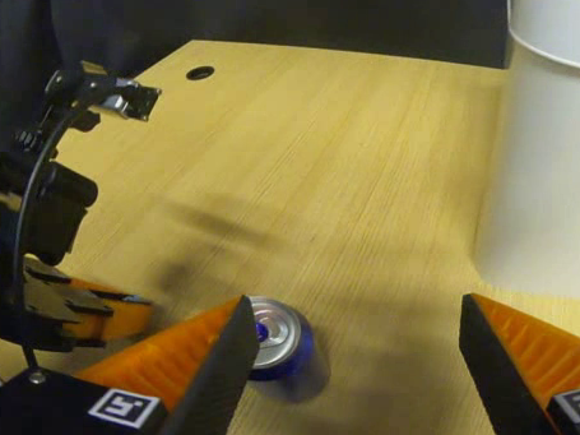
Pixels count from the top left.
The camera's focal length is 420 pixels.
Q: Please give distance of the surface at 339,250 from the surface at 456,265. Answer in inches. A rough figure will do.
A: 4 in.
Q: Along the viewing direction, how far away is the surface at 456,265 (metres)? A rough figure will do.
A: 0.32 m.
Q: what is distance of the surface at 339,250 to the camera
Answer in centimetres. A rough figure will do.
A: 35 cm.
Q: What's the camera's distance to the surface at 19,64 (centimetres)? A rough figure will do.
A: 62 cm.
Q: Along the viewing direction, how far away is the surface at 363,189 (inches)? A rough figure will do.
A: 15 in.
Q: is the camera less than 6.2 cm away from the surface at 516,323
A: No.
